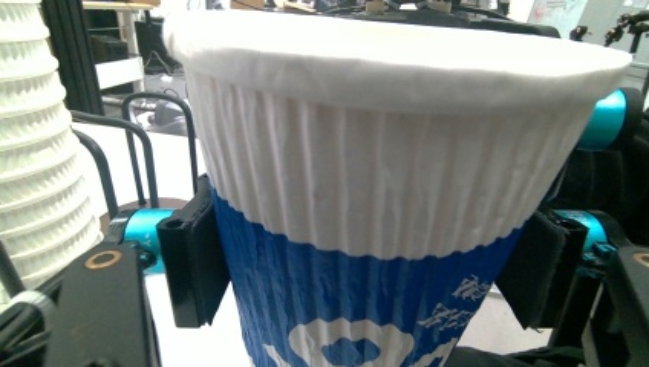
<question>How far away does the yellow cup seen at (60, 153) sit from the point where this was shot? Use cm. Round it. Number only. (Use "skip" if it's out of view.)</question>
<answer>skip</answer>
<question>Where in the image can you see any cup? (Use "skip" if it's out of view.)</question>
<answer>(368, 230)</answer>
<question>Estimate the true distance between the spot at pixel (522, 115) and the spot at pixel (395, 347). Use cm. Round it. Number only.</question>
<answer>5</answer>
